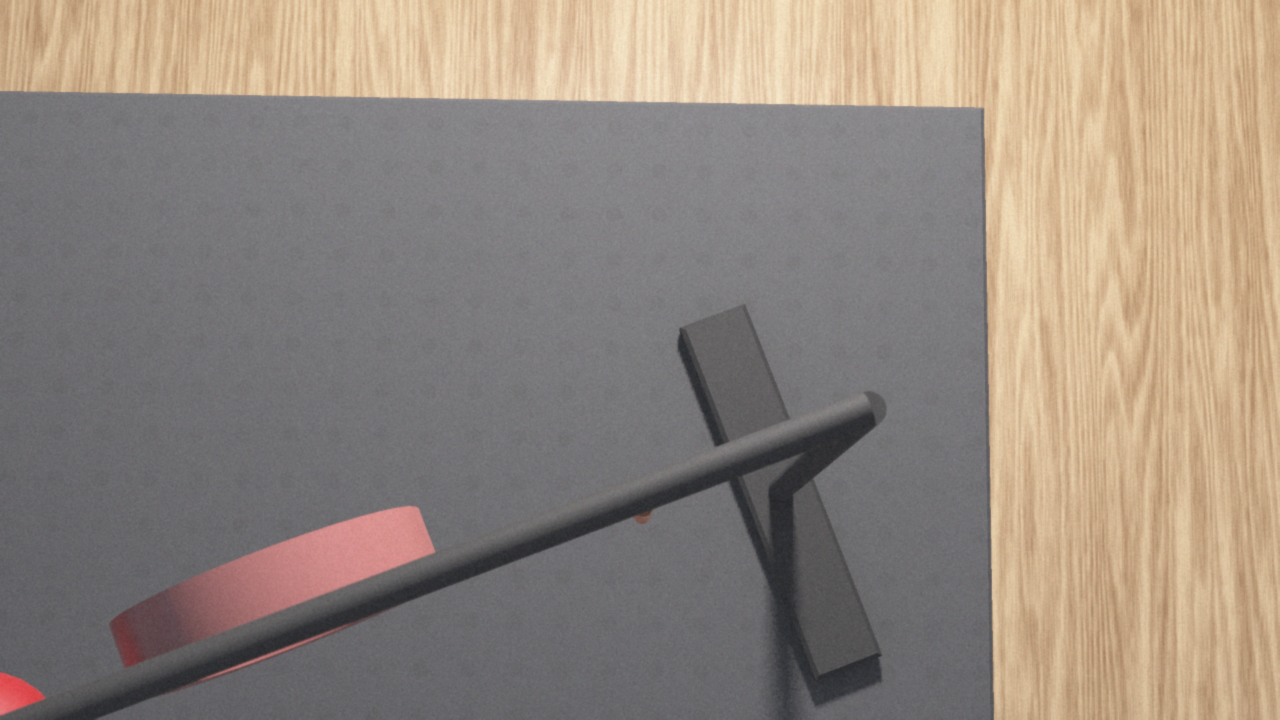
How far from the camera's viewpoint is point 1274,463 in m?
1.47

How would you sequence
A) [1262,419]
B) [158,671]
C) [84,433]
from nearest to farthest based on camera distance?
[158,671]
[84,433]
[1262,419]

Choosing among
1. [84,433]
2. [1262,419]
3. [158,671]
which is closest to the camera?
[158,671]

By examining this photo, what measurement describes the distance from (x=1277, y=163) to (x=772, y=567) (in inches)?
33.14

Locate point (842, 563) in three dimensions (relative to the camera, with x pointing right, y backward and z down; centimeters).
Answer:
(8.5, -82.4, 8.6)

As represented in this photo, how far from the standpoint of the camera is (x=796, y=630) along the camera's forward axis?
2.695ft

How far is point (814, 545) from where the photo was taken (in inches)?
32.47

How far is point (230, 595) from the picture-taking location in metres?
0.56

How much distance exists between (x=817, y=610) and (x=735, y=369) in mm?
107

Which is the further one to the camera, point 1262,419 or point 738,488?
point 1262,419

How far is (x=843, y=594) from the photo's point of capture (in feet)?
2.70

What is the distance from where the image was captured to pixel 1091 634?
144.8cm

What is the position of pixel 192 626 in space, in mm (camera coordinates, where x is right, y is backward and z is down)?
(-128, -560, 76)

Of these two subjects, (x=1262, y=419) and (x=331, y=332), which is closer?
(x=331, y=332)

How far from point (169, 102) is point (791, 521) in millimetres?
327

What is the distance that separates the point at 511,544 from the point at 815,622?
29.9 centimetres

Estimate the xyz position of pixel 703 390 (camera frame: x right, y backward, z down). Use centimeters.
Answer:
(2.7, -83.8, 1.3)

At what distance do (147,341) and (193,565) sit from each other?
99 mm

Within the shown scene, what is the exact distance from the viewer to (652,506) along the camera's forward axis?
1.815 feet

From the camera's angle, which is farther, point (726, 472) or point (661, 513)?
point (661, 513)

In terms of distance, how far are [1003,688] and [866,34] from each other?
50.7 cm

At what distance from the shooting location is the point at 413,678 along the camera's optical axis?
82.4cm

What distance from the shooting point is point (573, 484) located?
2.750 ft
